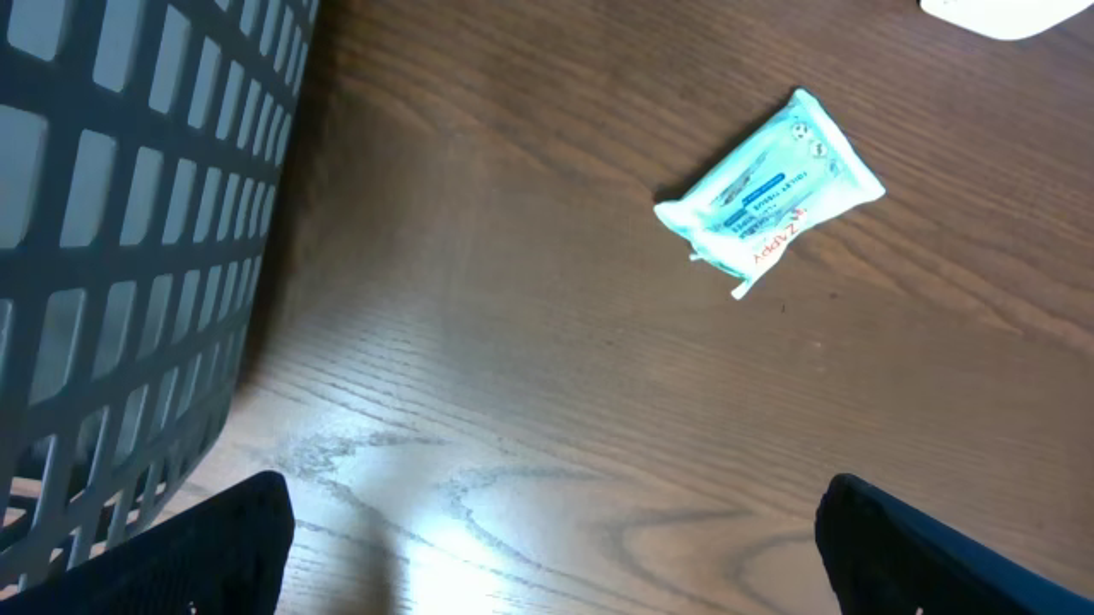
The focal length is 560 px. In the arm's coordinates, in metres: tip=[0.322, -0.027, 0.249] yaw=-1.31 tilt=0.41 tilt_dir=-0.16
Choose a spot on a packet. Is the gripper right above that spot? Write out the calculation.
Packet: at (792, 178)
Spot straight below the gripper: (475, 326)
Offset right in the image ≈ 0.191 m
Offset up in the image ≈ 0.095 m
Image right, in the arm's axes = (cos(yaw), sin(yaw)) = (cos(-1.31), sin(-1.31)) = (0.258, -0.966)
Image up, in the arm's axes = (-sin(yaw), cos(yaw)) = (0.966, 0.258)
Move = offset right × image right + offset up × image up = 0.191 × (0.258, -0.966) + 0.095 × (0.966, 0.258) = (0.141, -0.160) m
Goal = tip + move = (0.322, -0.027) + (0.141, -0.160) = (0.463, -0.187) m
Length of the move = √(0.141² + (-0.160)²) = 0.213 m
Lined up (within 0.02 m)? 0.213 ≥ 0.02, so no
